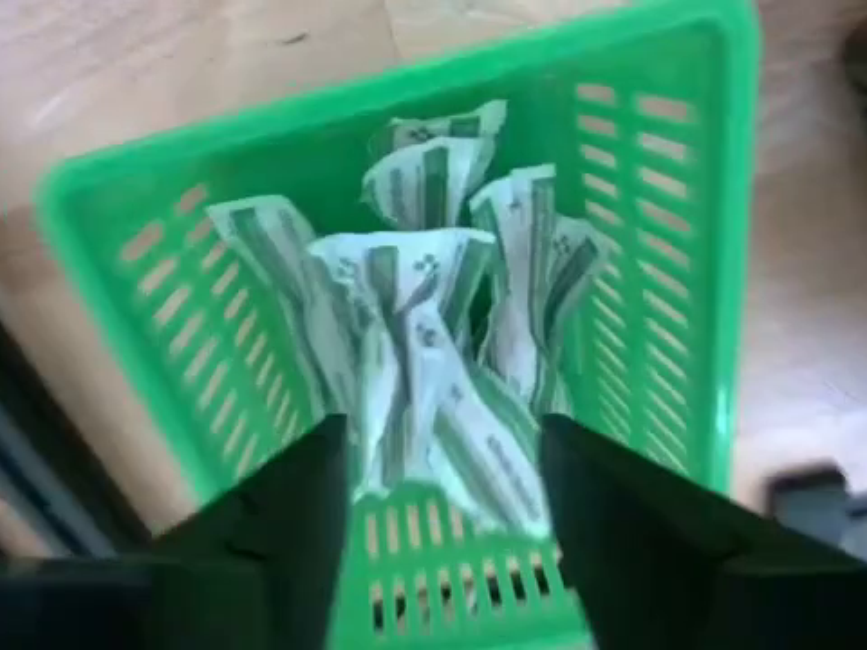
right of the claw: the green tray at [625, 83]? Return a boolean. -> true
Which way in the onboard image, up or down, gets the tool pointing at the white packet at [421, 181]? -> up
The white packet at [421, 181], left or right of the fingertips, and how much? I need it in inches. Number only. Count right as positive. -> -0.1
